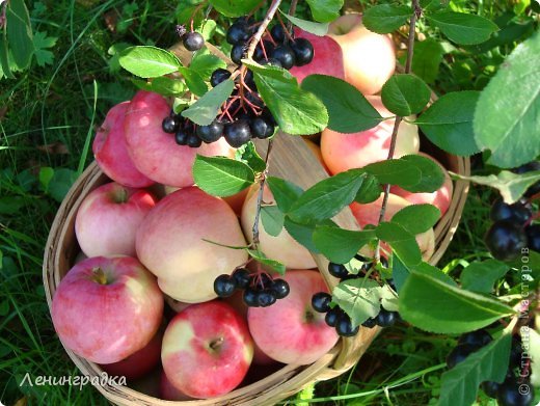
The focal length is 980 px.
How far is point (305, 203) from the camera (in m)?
0.47
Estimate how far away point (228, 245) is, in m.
0.63
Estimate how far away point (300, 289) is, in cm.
63.8
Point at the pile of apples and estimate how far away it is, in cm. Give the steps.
Pixel: (180, 258)
Edges: (86, 357), (395, 61)
Apparent span = sqrt((395 - 86)^2 + (357 - 61)^2) = 428 px
Real span ≈ 28.1 cm
Depth = focal length * real span / apparent span = 980 * 28.1 / 428 = 64.3 cm
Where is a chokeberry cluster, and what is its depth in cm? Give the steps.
Pixel: (245, 92)
Edges: (197, 146), (285, 28)
Apparent span = sqrt((285 - 197)^2 + (146 - 28)^2) = 147 px
Real span ≈ 7.0 cm
Depth = focal length * real span / apparent span = 980 * 7.0 / 147 = 46.7 cm
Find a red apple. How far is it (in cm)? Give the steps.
Pixel: (188, 244)
Edges: (184, 301), (196, 188)
Apparent span = sqrt((196 - 184)^2 + (301 - 188)^2) = 114 px
Real span ≈ 7.4 cm
Depth = focal length * real span / apparent span = 980 * 7.4 / 114 = 63.6 cm
